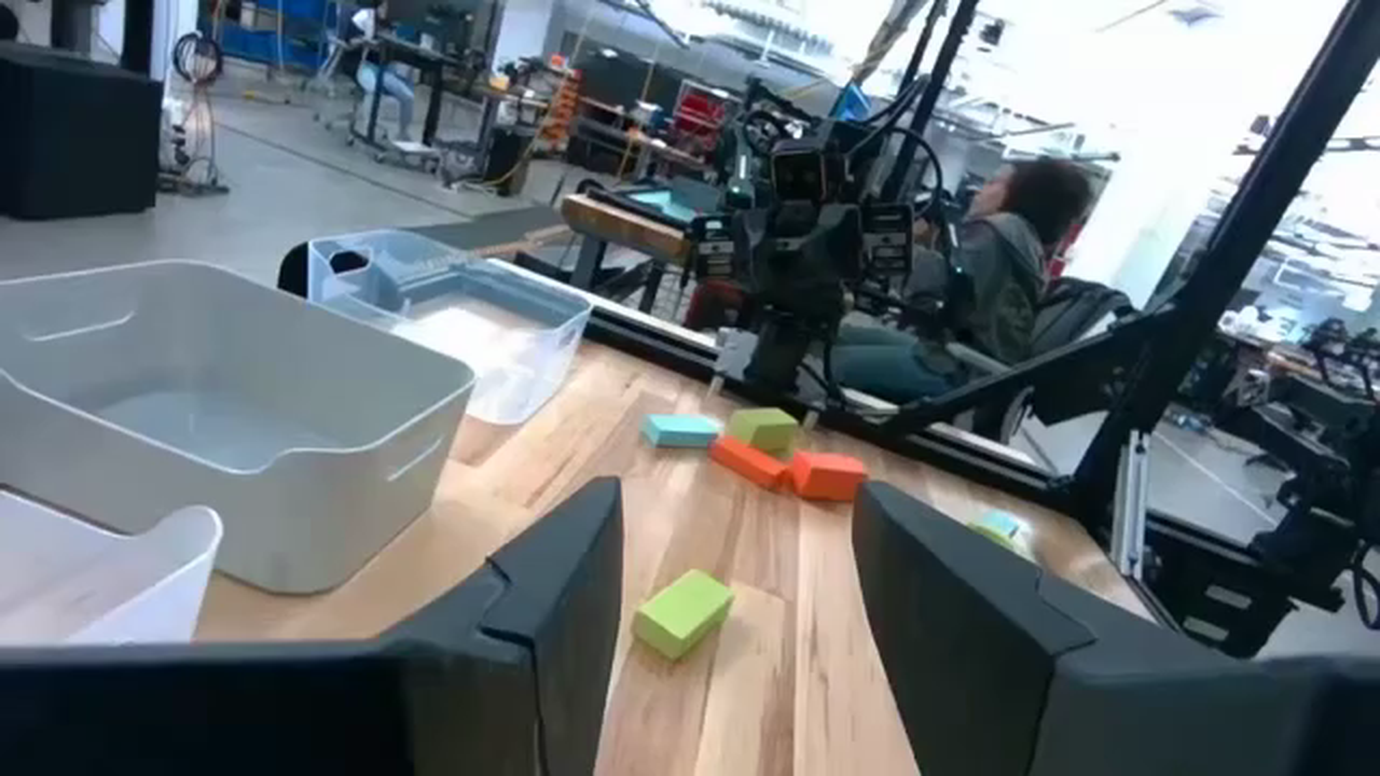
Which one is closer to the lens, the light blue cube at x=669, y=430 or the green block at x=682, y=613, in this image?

the green block

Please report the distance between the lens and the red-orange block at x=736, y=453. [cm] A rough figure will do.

approximately 58 centimeters

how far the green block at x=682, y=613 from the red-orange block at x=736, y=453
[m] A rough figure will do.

approximately 0.23 meters

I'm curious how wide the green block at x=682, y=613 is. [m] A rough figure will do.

approximately 0.03 meters

